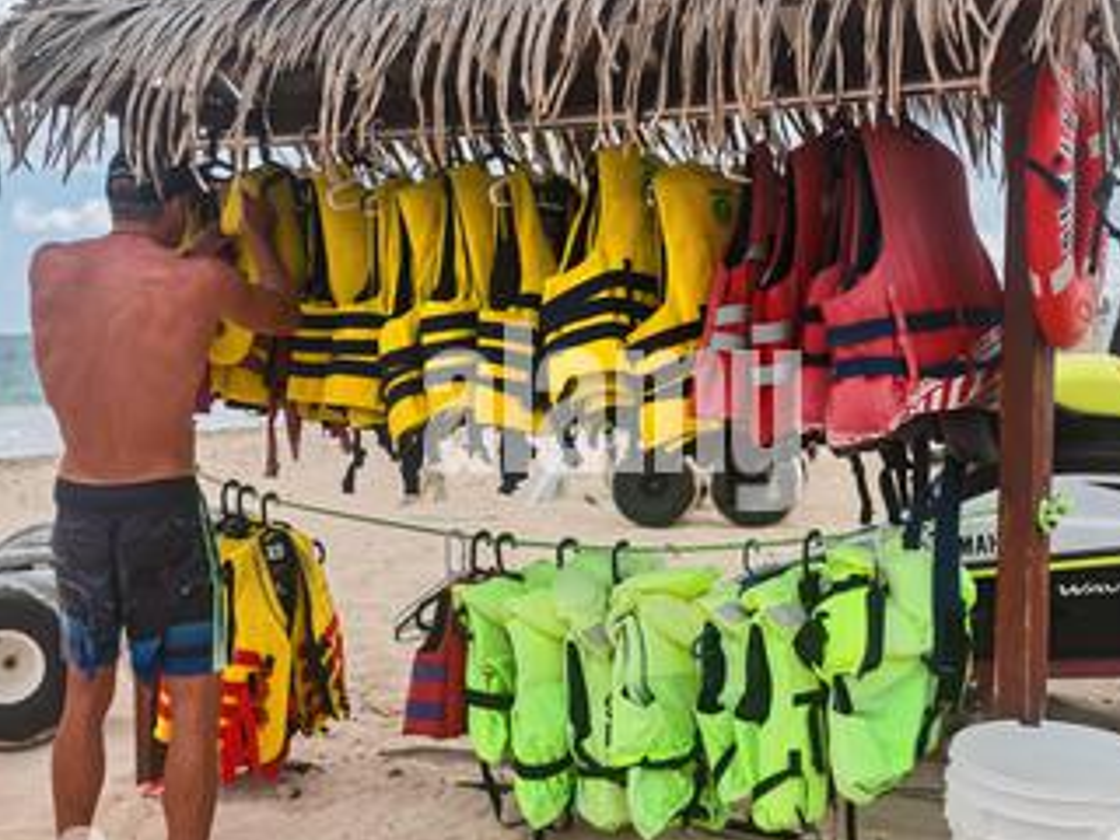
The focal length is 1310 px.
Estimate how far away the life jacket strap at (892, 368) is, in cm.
329.5
